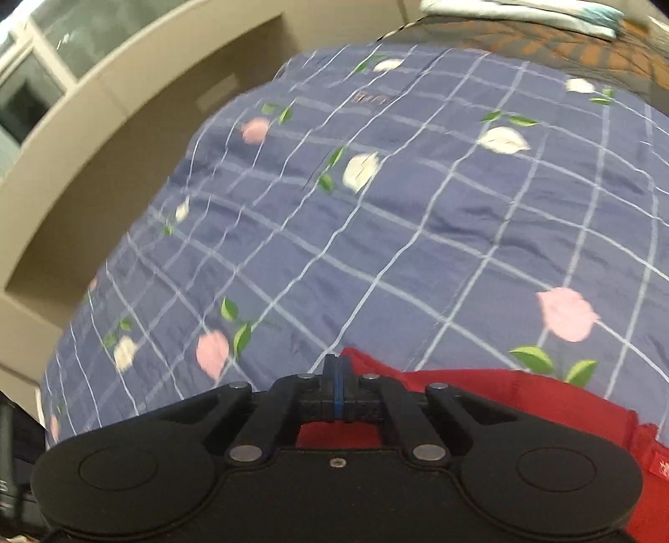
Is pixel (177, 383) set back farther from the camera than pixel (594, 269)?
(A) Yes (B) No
A
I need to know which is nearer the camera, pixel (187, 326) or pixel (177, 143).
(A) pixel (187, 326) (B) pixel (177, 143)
A
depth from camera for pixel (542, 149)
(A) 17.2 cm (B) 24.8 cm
B
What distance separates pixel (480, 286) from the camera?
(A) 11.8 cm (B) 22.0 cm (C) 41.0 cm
B
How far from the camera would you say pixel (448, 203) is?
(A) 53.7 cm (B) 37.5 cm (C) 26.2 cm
C
